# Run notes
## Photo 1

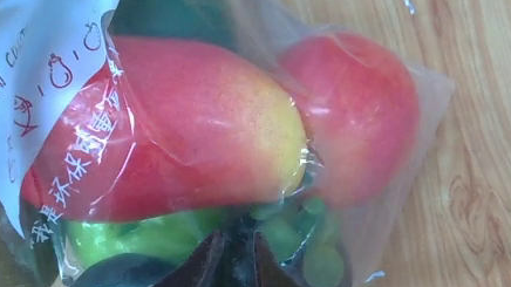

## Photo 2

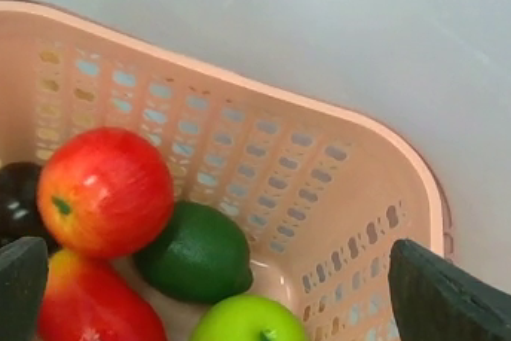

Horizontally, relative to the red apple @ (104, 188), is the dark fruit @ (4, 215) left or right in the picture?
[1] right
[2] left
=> [2]
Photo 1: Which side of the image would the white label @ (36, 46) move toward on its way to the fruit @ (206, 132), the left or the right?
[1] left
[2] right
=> [2]
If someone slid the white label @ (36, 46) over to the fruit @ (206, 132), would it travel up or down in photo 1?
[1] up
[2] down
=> [2]
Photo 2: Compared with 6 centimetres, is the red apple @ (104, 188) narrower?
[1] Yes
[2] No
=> [2]
